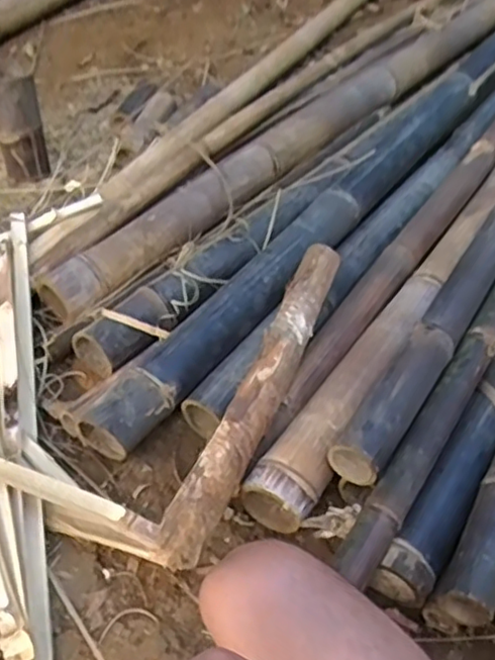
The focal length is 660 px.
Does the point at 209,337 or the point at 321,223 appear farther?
the point at 321,223

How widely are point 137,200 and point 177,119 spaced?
1.323 feet

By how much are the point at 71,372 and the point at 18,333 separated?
0.350 feet

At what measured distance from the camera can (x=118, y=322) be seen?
1.096 meters

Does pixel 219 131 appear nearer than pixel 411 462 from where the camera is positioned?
No

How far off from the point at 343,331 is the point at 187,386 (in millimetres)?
306

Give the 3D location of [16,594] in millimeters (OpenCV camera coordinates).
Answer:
(-294, 335, 800)

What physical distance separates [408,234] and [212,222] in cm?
38.7

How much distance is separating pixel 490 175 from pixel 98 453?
3.590ft

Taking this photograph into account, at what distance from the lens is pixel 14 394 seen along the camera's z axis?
101.9 cm

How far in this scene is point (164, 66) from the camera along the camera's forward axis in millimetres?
2015

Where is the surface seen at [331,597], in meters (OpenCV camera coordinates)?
(0.065, 0.204, 0.481)

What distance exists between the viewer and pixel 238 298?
44.12 inches

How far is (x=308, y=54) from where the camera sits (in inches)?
83.41

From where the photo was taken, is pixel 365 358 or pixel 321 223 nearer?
pixel 365 358

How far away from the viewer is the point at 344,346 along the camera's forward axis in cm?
114.0

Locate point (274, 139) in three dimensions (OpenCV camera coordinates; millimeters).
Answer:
(61, -429, 1564)

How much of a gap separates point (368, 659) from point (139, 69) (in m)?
1.864

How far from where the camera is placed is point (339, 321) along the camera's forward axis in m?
1.145

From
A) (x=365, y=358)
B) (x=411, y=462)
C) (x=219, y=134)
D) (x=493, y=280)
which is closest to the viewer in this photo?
(x=411, y=462)

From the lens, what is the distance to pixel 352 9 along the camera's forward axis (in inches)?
96.49

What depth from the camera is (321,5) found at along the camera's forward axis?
2501 millimetres

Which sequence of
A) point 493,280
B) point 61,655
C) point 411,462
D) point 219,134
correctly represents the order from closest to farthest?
1. point 61,655
2. point 411,462
3. point 493,280
4. point 219,134
